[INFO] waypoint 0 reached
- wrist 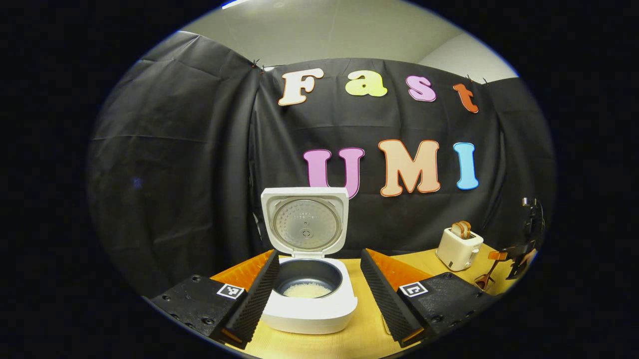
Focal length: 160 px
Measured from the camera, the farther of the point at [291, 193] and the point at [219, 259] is the point at [219, 259].
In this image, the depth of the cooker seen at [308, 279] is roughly 42.6 centimetres.
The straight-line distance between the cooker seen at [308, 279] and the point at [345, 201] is 32.1 centimetres.
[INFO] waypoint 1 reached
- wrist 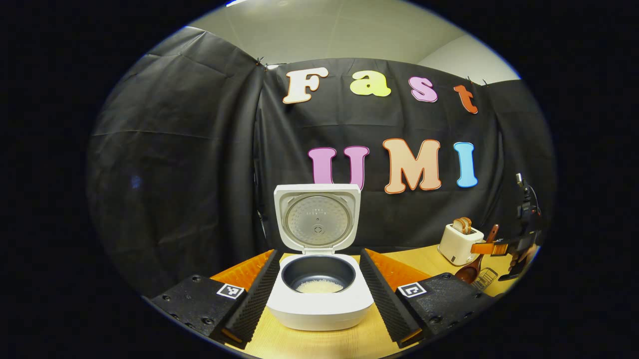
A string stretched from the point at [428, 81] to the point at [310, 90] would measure 75.4 centimetres.
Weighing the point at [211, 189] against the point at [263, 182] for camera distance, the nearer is the point at [211, 189].
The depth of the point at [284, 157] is 81.8 centimetres.
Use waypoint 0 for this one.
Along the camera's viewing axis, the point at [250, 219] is 76.9 centimetres out.
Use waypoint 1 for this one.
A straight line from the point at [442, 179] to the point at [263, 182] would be 94.9 centimetres long.
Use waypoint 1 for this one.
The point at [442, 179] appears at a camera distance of 66.2 centimetres.
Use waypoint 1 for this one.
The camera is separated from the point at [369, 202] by 73.6 centimetres.
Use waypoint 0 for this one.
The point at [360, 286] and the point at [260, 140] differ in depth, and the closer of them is the point at [360, 286].
